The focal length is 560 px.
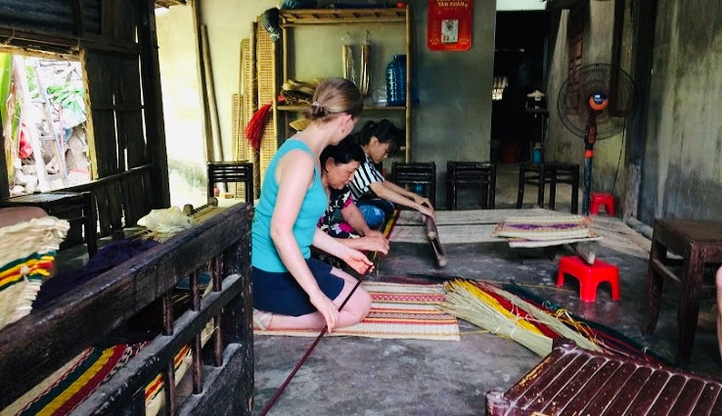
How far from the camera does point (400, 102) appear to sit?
24.5ft

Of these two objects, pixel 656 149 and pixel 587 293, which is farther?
pixel 656 149

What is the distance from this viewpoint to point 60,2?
508 cm

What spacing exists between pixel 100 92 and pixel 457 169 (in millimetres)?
4055

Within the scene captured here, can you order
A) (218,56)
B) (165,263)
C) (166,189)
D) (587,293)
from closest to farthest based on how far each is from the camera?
(165,263)
(587,293)
(166,189)
(218,56)

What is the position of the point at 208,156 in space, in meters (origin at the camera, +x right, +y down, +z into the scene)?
(-2.34, -0.80, 8.66)

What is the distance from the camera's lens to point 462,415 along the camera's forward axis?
244 cm

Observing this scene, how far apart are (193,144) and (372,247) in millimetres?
6063

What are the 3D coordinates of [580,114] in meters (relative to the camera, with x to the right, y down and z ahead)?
(2.51, -1.07, 6.43)

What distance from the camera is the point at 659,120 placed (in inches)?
235

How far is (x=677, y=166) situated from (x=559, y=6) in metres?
5.62

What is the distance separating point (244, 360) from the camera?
5.98 ft

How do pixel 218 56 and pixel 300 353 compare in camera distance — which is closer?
pixel 300 353

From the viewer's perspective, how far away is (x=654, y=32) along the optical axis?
622 centimetres

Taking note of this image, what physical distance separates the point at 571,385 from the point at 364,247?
1870 mm

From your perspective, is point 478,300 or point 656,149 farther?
point 656,149

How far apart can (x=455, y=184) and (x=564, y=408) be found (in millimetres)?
5282

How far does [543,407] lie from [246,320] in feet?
3.15

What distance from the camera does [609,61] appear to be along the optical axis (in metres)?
8.25

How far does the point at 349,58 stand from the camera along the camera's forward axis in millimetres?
7715

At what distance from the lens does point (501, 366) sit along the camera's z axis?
2.88 meters

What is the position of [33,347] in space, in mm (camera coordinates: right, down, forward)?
(-508, 217, 874)

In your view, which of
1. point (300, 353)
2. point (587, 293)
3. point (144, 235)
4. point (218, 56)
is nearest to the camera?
point (300, 353)
